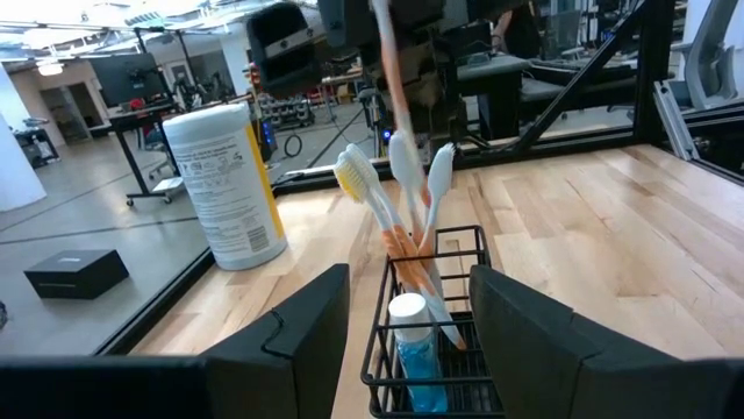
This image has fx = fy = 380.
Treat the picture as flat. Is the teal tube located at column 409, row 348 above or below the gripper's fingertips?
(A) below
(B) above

A

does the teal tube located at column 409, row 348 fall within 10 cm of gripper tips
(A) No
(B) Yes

A

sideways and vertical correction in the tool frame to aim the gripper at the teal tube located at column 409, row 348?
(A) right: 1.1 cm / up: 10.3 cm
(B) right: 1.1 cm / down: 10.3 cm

B

